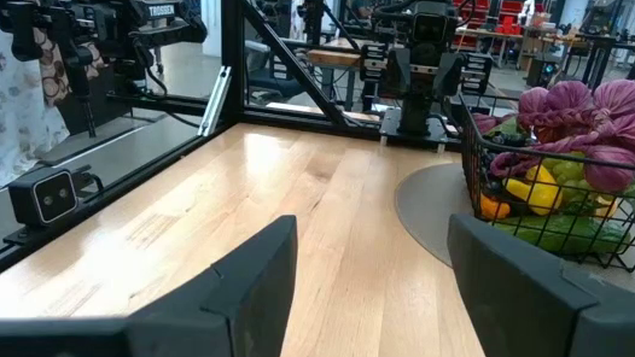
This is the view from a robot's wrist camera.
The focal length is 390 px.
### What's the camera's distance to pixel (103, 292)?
The distance from the camera to pixel (103, 292) comes out to 335 mm.

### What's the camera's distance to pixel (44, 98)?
The distance from the camera to pixel (44, 98) comes out to 2551 mm.

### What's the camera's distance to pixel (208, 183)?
The distance from the camera to pixel (208, 183) comes out to 533 mm.

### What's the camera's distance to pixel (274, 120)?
The distance from the camera to pixel (274, 120) comes out to 795 mm.

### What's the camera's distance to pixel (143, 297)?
The distance from the camera to pixel (143, 297) comes out to 332 mm.

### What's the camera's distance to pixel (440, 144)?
The distance from the camera to pixel (440, 144) comes out to 708 mm.

